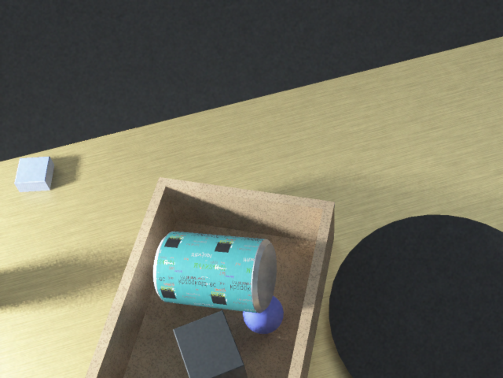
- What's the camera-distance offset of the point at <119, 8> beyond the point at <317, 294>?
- 54.1 inches
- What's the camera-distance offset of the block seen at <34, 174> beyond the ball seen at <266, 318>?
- 6.4 inches
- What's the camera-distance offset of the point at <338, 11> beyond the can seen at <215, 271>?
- 51.4 inches
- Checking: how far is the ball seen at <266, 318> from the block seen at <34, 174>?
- 14.3 inches
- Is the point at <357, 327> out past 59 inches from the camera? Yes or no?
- no
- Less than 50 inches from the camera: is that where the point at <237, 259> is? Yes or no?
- yes
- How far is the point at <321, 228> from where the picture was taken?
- 29.2 inches
